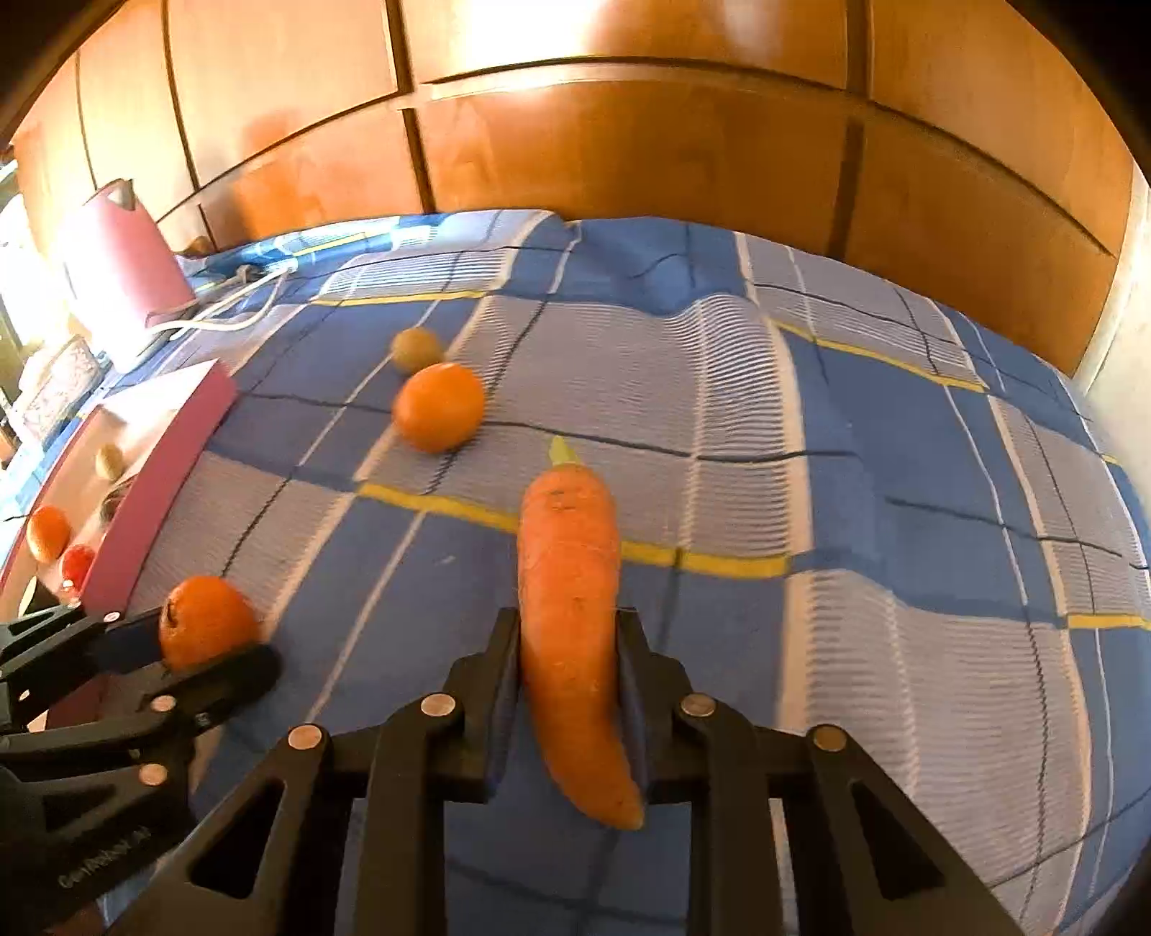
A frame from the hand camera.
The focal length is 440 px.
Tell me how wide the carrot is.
2.3 cm
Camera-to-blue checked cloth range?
14.0 cm
